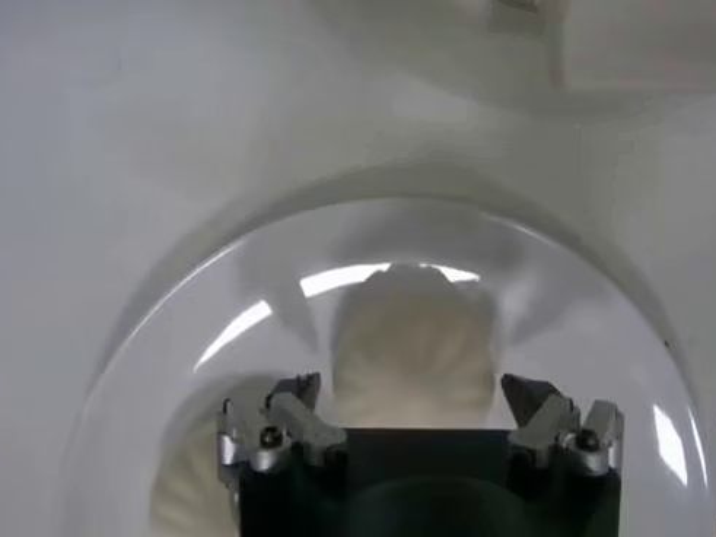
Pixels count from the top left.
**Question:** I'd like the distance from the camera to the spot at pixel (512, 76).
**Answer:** Roughly 26 centimetres

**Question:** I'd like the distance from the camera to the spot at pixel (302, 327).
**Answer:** Roughly 25 centimetres

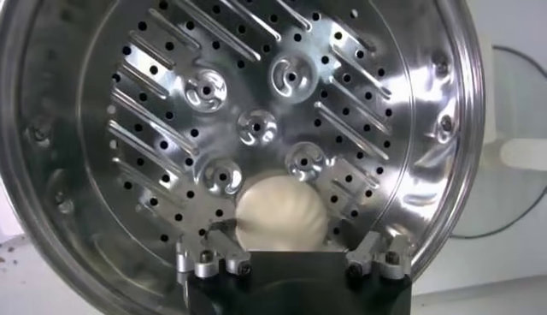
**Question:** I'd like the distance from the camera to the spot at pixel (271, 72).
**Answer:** Roughly 24 centimetres

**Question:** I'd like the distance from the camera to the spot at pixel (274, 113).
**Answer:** Roughly 24 centimetres

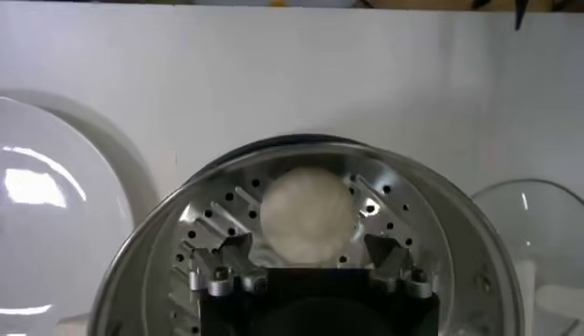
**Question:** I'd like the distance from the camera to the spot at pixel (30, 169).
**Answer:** Roughly 36 centimetres

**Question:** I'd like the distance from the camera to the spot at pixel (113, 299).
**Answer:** Roughly 23 centimetres

